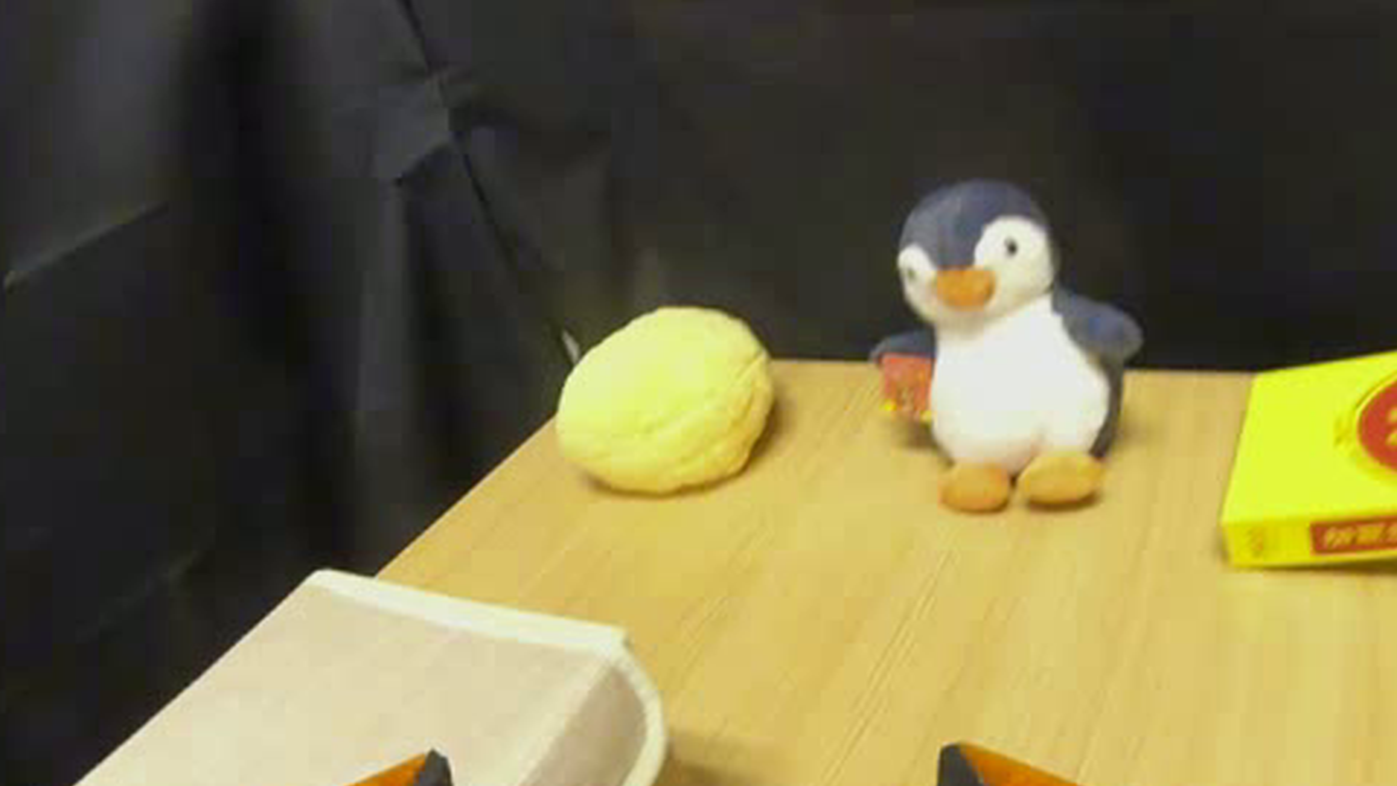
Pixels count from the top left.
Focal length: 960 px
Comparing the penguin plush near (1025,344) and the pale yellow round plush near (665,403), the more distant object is the pale yellow round plush.
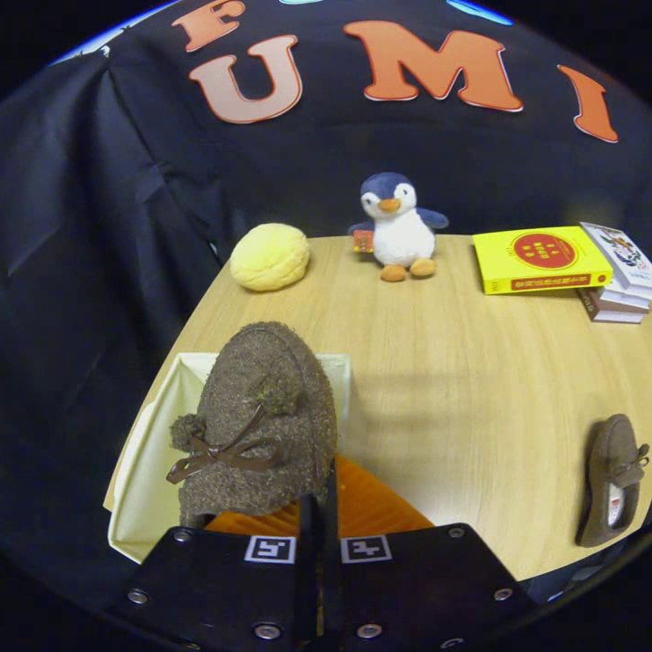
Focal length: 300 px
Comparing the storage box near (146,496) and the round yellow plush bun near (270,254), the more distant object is the round yellow plush bun.
